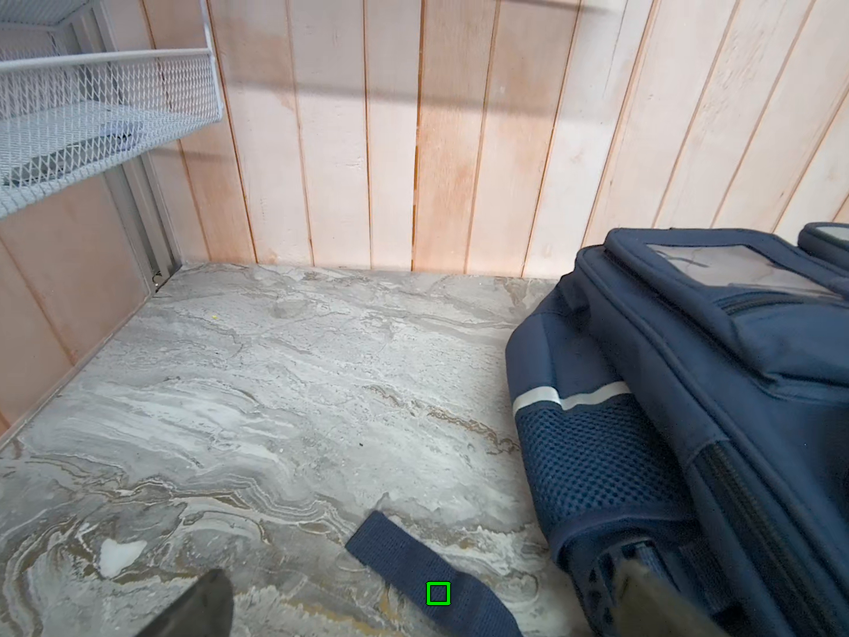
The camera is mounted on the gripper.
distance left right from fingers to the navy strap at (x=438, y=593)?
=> 8 millimetres to the right, more or less.
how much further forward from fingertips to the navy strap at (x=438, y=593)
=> It's 59 millimetres.
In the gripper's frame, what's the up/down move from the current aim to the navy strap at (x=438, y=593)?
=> That's 90 millimetres down, gripper frame.
